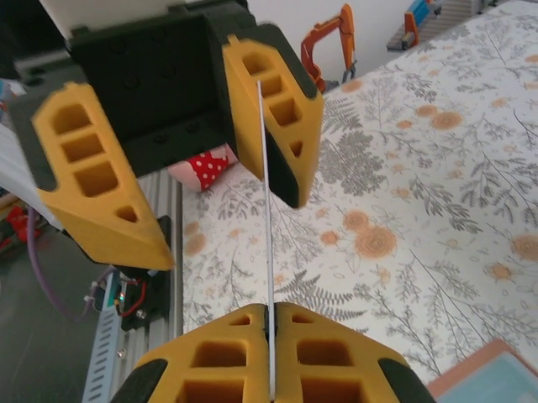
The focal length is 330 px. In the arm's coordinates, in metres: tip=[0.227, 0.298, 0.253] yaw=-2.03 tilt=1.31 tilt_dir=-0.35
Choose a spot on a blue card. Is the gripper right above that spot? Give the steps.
Blue card: pixel (503, 381)
Where the gripper would land: below the image
Offset right in the image ≈ 0.091 m
Offset up in the image ≈ 0.045 m
Image right, in the arm's axes = (cos(yaw), sin(yaw)) = (cos(-2.03), sin(-2.03)) = (-0.443, -0.896)
Image up, in the arm's axes = (-sin(yaw), cos(yaw)) = (0.896, -0.443)
Move = offset right × image right + offset up × image up = 0.091 × (-0.443, -0.896) + 0.045 × (0.896, -0.443) = (0.000, -0.101) m
Target = tip + move = (0.227, 0.298) + (0.000, -0.101) = (0.227, 0.197) m
Length of the move = √(0.000² + (-0.101)²) = 0.101 m
Lined up (within 0.02 m)? 0.101 ≥ 0.02, so no
